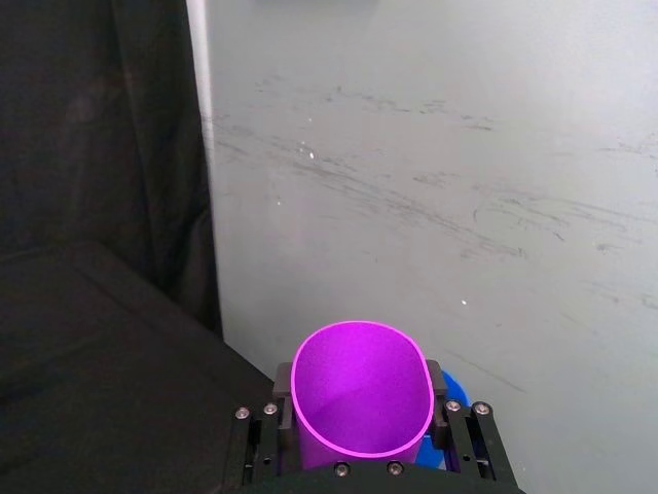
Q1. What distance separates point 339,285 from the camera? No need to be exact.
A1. That's 74 cm.

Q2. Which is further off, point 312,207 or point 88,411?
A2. Point 312,207.

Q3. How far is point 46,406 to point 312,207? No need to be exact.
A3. Straight line: 48 cm.

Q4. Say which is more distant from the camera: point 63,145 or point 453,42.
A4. Point 63,145 is further.

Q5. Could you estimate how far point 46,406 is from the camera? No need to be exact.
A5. Roughly 41 cm from the viewpoint.

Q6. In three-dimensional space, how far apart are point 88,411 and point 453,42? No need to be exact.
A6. That's roughly 58 cm.

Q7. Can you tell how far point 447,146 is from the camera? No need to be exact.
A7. That's 52 cm.

